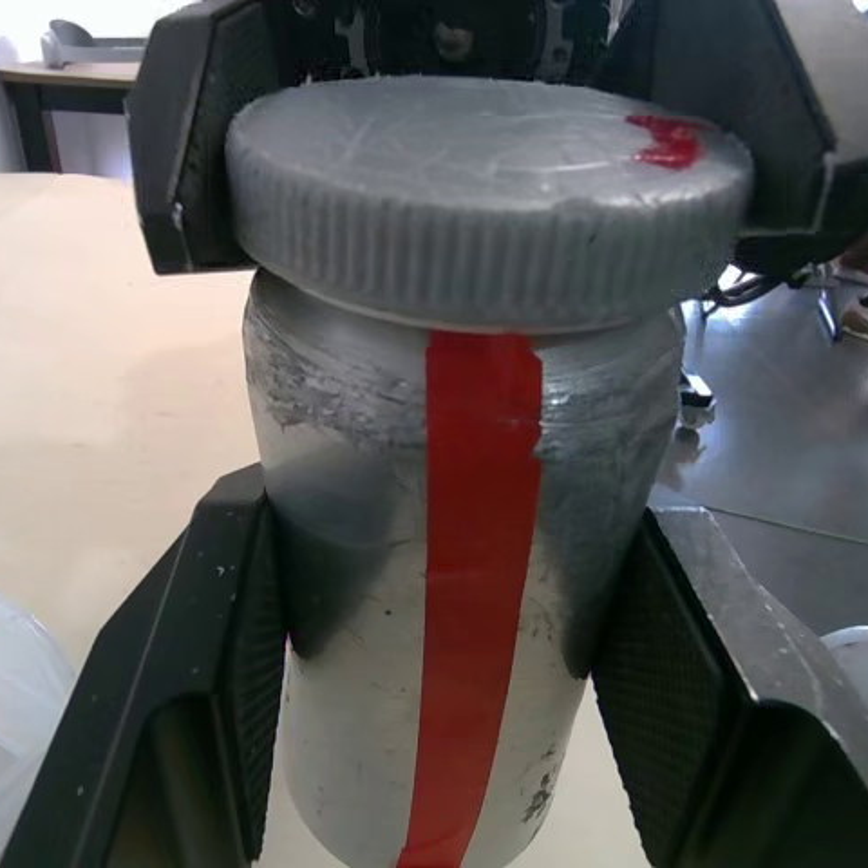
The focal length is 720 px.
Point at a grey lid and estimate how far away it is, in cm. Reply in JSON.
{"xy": [451, 181], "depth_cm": 5.4}
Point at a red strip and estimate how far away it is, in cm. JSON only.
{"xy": [483, 378], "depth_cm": 5.7}
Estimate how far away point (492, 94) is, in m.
0.070
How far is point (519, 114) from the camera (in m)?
0.065
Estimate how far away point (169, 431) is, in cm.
30.3
